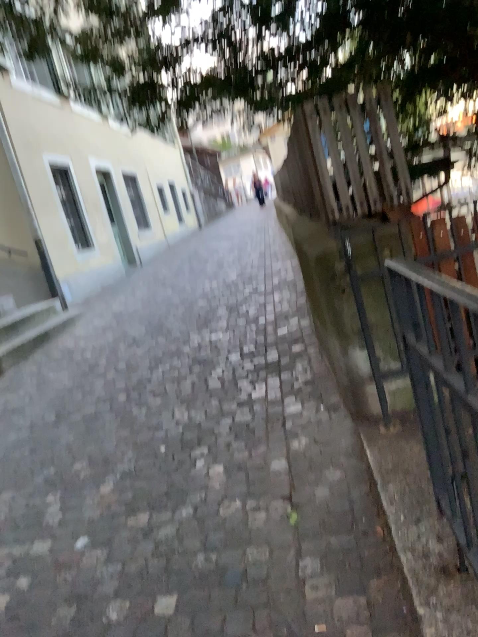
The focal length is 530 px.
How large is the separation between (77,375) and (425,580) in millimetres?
3247

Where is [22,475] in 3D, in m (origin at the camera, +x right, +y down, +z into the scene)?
(-1.20, 0.91, 2.96)

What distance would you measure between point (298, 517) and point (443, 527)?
26.5 inches

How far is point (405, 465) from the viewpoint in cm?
218

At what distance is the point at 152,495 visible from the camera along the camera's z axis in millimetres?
2516

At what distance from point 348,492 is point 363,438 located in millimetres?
394

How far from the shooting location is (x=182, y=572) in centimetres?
196

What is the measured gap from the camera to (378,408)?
256cm

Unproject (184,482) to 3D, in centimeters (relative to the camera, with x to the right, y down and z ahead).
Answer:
(-26, 82, 256)

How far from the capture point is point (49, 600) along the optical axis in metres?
2.03

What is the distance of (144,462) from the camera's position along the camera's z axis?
9.36ft

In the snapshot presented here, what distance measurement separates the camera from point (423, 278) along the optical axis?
1.14 metres

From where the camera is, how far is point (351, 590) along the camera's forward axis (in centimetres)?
177

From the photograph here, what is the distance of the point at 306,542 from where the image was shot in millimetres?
1936

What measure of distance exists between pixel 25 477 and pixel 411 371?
238cm

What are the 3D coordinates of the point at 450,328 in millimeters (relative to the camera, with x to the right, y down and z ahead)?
(451, 36, 1125)
